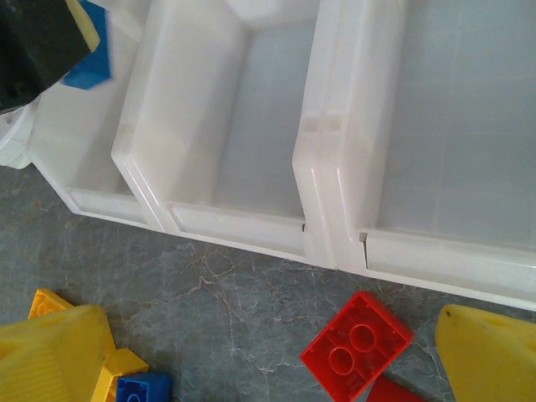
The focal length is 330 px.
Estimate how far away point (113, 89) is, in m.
0.294
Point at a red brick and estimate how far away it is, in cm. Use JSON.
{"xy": [356, 343], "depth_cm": 15.9}
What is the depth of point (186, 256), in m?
0.252
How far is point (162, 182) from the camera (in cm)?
20.2
